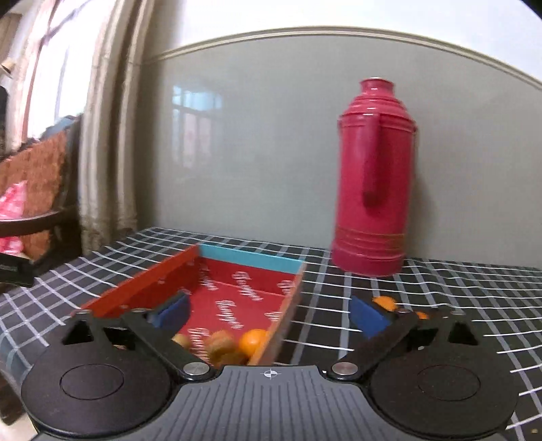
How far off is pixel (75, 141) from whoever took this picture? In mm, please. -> 598
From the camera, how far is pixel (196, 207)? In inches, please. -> 25.7
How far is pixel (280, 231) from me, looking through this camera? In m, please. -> 0.600
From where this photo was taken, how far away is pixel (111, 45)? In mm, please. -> 461
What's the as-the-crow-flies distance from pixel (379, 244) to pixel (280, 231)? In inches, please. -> 10.0
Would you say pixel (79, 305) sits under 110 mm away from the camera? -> no
